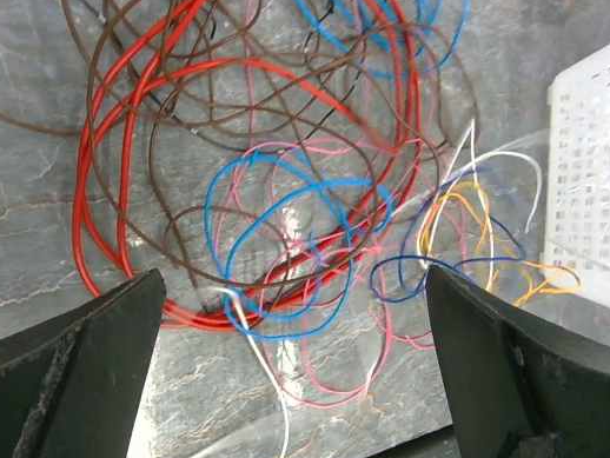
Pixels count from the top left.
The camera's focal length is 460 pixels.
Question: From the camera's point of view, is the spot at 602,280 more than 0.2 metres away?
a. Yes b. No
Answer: a.

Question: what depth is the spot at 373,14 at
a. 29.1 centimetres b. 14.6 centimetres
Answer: a.

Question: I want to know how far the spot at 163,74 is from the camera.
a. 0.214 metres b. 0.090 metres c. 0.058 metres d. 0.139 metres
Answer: a.

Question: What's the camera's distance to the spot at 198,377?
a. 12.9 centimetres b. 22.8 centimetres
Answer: b.

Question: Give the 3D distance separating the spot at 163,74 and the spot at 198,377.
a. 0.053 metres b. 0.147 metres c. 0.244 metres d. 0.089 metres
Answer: b.

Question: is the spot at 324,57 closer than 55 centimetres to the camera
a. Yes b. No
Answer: a.

